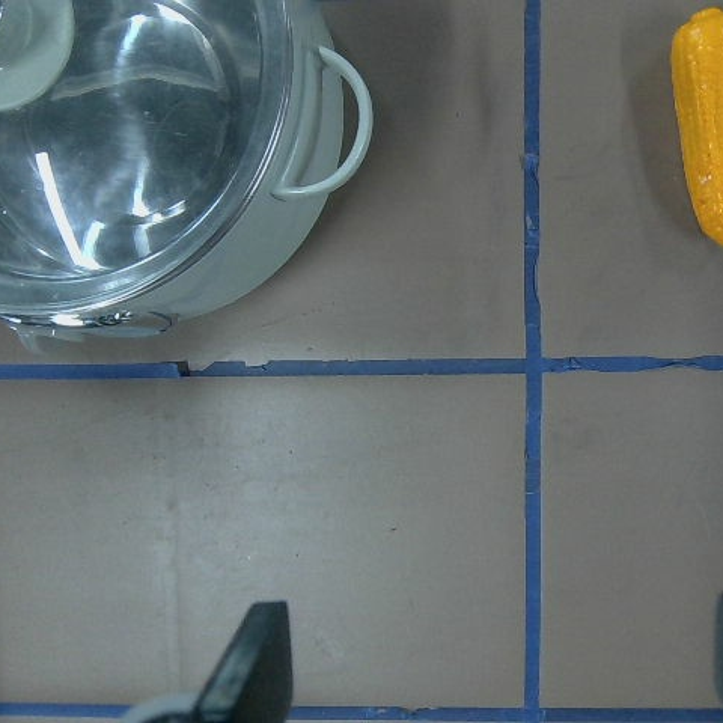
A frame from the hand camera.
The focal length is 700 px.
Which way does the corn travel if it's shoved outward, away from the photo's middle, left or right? right
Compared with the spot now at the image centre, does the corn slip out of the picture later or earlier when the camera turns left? earlier
